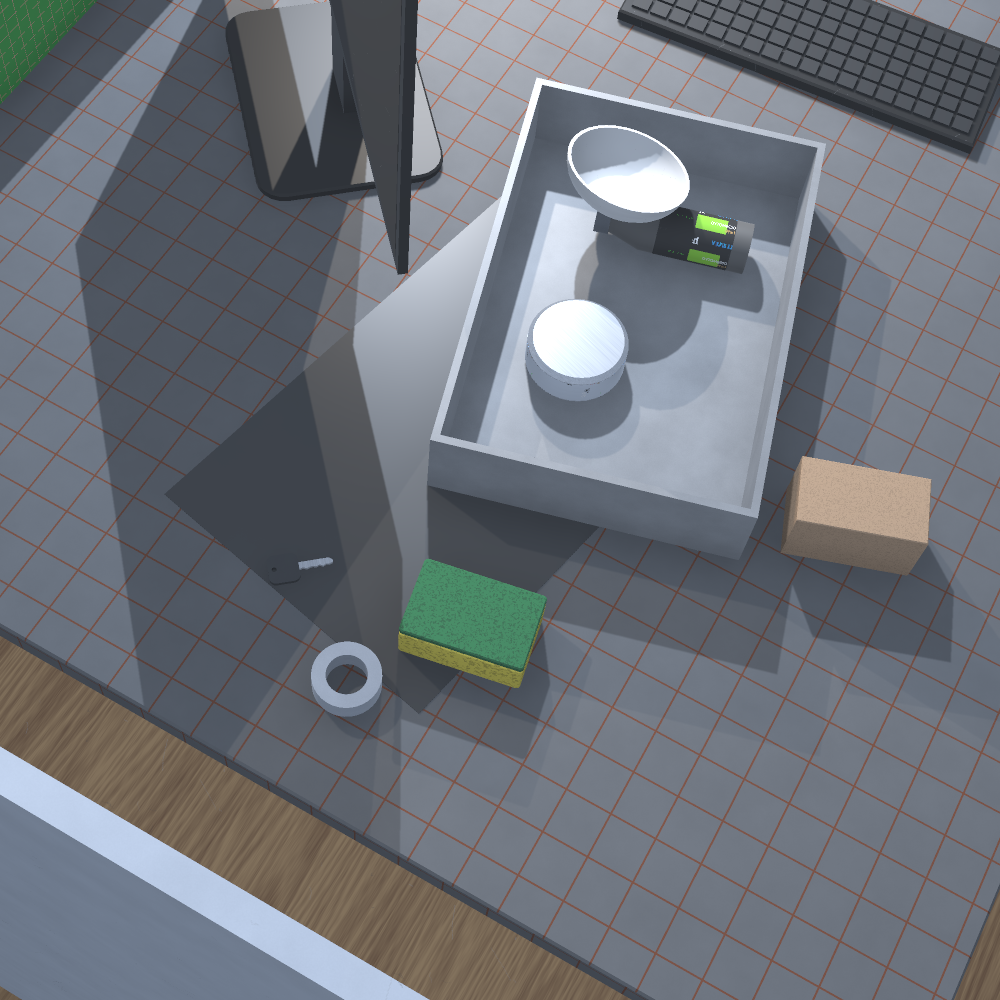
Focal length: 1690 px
Query: Depth comparison between the point at 903,90 and the sponge seen at 471,623: which is farther?
Result: The point at 903,90.
Query: camera to the box seen at 856,516 distance pls
Result: About 4.3ft.
Query: Is the key seen at 290,567 less than 10ft from the camera?
Result: Yes.
Query: Distance from camera to the point at 955,723: does it exceed 9ft?
Result: No.
Query: Quick one: depth of the point at 640,311?
Result: About 4.8ft.
Query: Give the depth of the point at 915,132 relative to the camera.
Result: About 5.2ft.
Query: Give me the range from the camera to the point at 755,0.
Result: About 5.3ft.
Query: How distant is the sponge seen at 471,623 from the box seen at 856,516?
Result: About 1.0ft.
